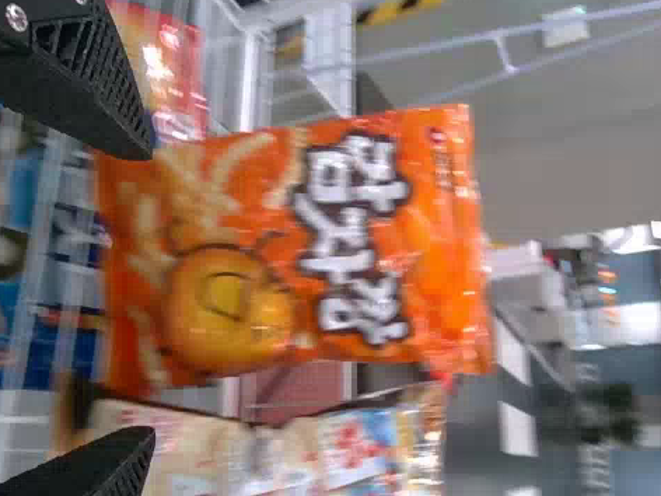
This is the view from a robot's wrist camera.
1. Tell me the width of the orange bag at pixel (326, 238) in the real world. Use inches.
5.1 inches
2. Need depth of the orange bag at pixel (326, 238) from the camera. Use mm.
297 millimetres
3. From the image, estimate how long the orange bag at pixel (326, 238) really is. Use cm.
21.6 centimetres
